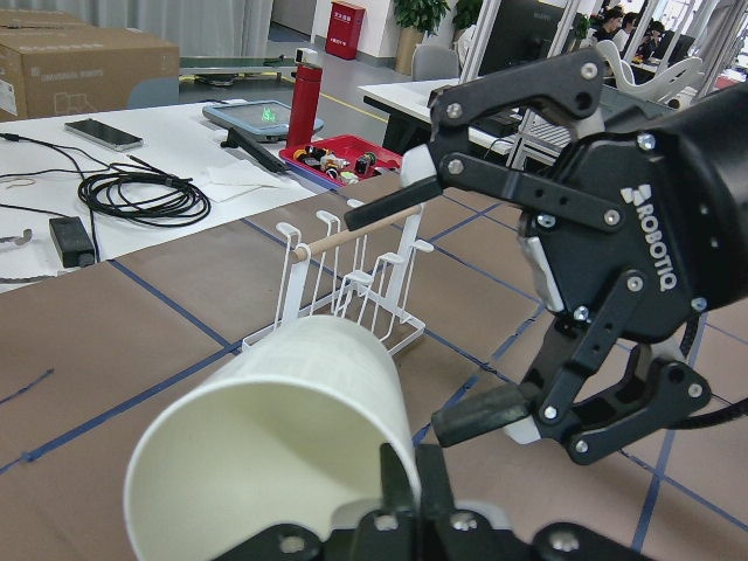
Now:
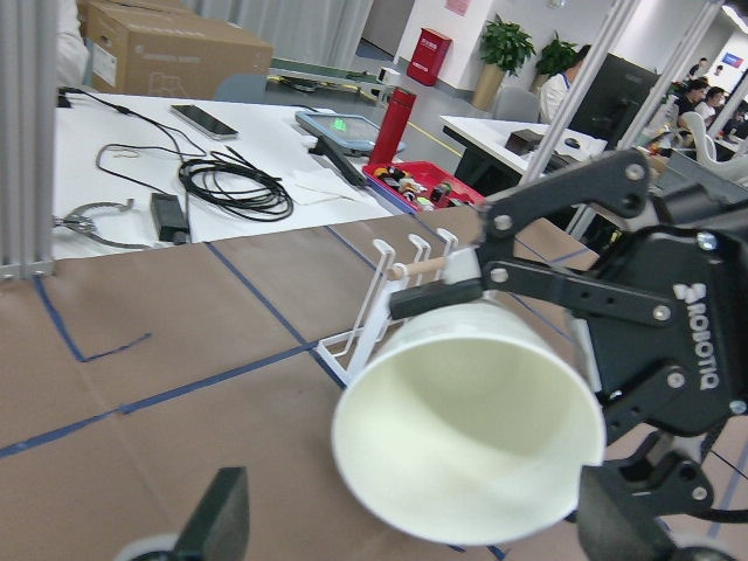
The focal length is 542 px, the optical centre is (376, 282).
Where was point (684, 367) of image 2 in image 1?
moved
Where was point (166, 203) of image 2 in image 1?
[66, 227]
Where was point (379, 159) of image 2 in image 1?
[296, 141]
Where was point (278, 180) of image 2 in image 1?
[190, 181]
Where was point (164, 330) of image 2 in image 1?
[68, 362]
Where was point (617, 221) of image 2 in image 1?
moved
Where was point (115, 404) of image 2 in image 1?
[17, 454]
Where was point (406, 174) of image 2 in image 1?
[326, 151]
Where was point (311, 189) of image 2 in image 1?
[228, 184]
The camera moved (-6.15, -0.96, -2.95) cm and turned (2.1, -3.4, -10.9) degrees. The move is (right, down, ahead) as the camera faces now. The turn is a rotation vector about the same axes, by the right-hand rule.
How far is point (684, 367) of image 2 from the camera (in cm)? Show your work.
Match in image 1: it moved, so can't triangulate
Estimated depth ≈ 20.9 cm
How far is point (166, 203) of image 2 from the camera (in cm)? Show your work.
Match in image 1: (66, 227)
Lens distortion: small
Corrected for the turn = (66, 227) rotated by (-2.1, 3.4, 10.9) degrees = (122, 196)
Disparity in x = 122 - 166 = -44 px
Pixels from centre = 122 - 376 = -254 px
Depth = (focal length * move right - pixels from centre * move ahead) / disparity = (542 * (-6.15) - (-254) * (-2.95)) / (-44) = (-3333.3 - 749.3) / (-44) = -4082.6 / (-44) = 92.8 cm
